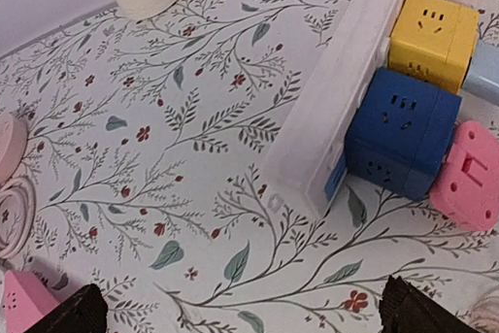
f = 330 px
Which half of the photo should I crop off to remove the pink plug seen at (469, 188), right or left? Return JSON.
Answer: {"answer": "right"}
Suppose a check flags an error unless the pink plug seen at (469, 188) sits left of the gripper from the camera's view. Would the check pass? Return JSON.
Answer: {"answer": "no"}
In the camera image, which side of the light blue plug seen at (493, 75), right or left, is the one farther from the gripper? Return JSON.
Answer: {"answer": "right"}
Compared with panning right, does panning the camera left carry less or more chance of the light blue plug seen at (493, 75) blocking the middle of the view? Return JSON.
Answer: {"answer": "less"}
